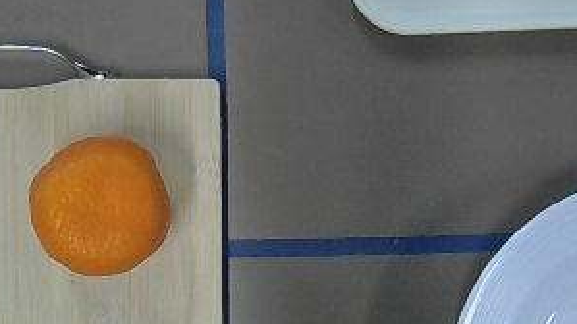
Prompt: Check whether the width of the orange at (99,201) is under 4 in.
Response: Yes.

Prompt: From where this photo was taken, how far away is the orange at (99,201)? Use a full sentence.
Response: The orange at (99,201) appears at a camera distance of 0.431 m.

